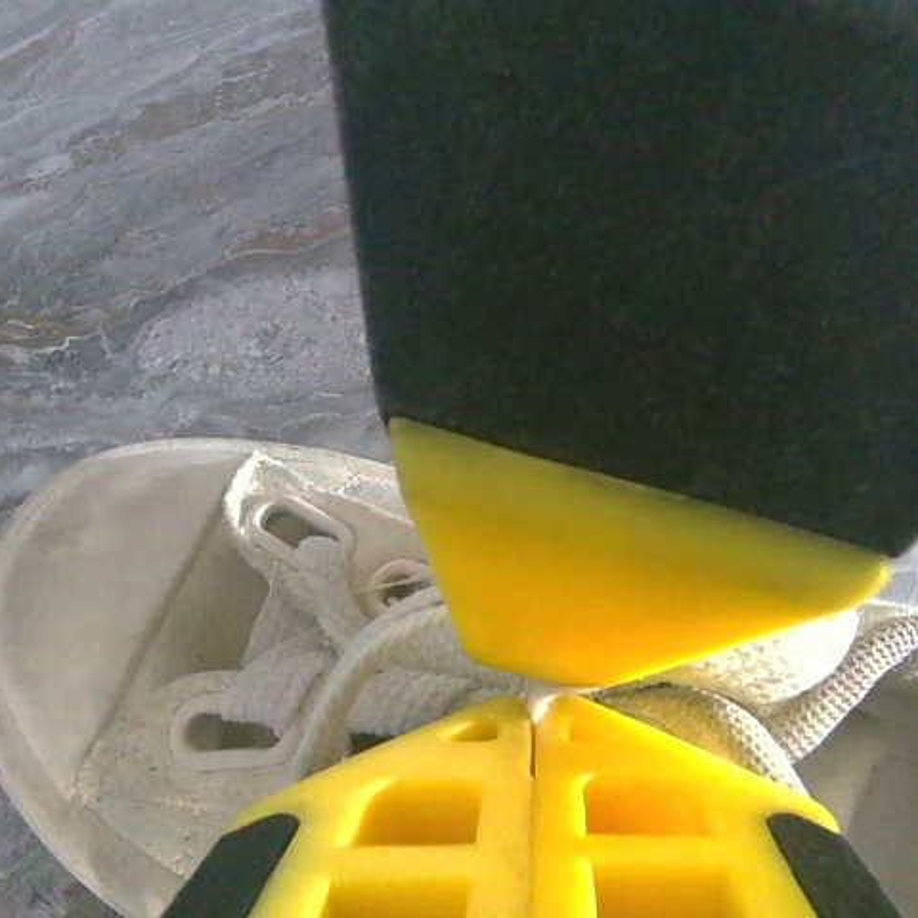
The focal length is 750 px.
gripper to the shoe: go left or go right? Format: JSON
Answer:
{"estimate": "left"}
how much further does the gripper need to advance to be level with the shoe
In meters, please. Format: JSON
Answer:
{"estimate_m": 0.040}
